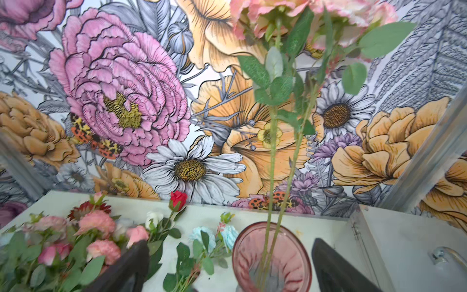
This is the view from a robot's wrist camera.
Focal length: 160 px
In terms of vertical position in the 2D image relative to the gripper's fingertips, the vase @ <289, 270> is further down.
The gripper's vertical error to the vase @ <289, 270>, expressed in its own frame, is 0.14m down.
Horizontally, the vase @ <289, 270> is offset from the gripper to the right.
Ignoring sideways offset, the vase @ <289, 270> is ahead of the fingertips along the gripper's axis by 0.07m.
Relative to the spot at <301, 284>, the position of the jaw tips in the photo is higher.
